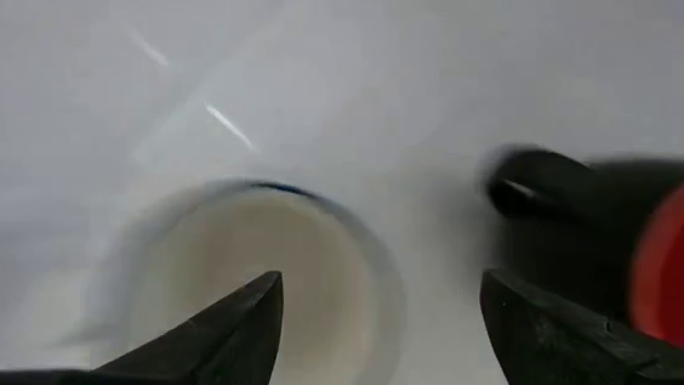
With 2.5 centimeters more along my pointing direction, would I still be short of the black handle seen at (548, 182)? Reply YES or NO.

YES

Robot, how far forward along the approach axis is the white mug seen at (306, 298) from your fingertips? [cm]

9.7 centimeters

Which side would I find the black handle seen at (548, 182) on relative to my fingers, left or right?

Right

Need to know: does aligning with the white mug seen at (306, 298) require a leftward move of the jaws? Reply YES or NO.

YES

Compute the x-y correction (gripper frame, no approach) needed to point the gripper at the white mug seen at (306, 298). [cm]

Left by 3.2 centimeters; down by 6.0 centimeters

